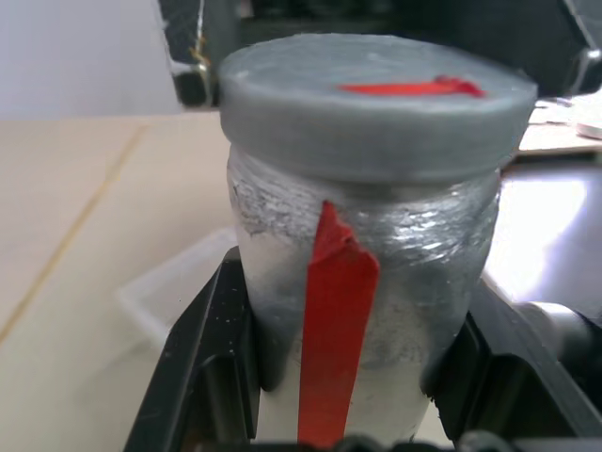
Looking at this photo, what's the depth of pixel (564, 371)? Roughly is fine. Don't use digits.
six centimetres
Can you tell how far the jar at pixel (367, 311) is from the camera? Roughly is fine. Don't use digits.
six centimetres
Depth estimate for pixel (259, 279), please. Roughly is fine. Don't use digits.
six centimetres
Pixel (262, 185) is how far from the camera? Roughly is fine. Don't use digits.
six centimetres
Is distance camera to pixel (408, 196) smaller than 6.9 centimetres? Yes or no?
yes
